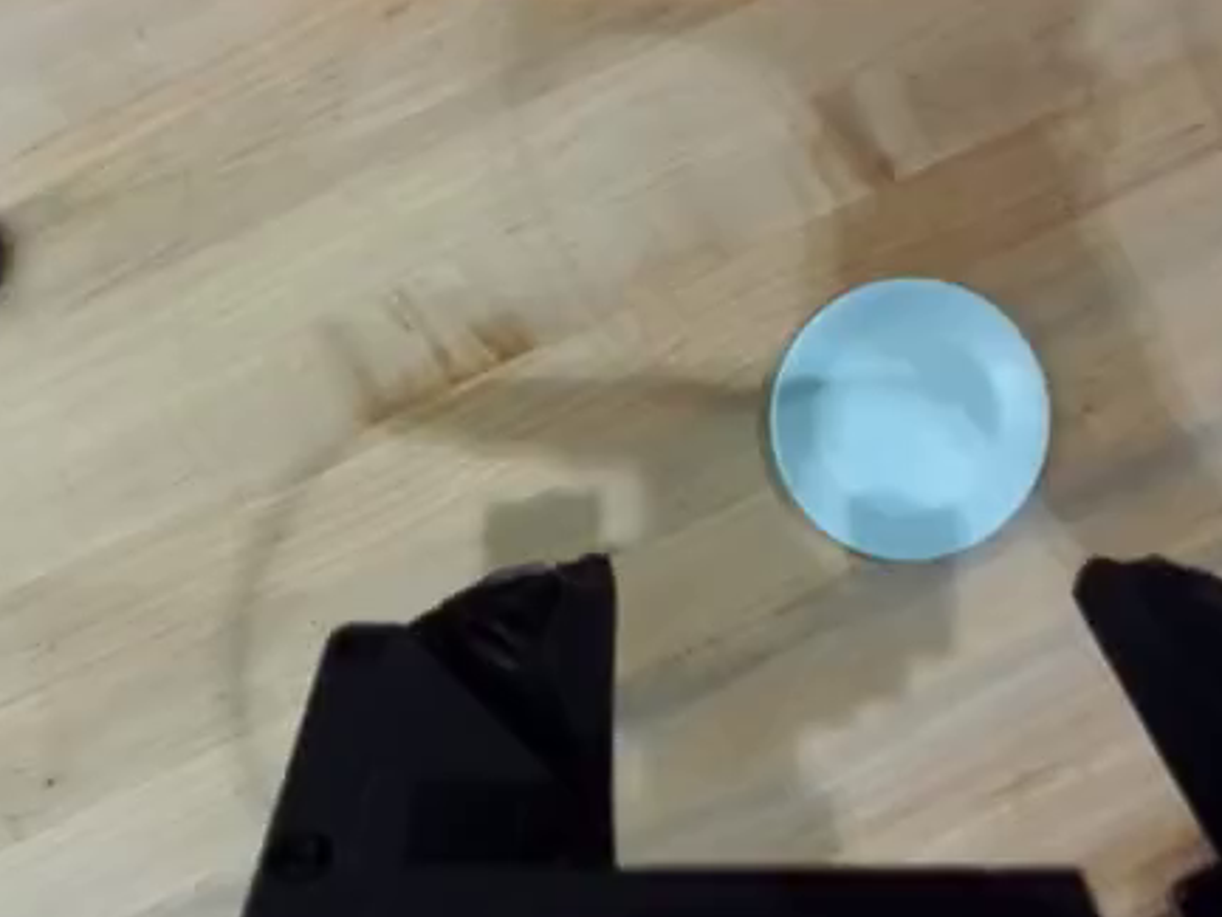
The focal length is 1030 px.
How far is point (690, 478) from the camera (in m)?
0.42
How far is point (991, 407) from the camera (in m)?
0.42
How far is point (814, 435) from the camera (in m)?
0.42
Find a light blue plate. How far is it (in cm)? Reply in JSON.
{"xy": [912, 421], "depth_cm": 42.2}
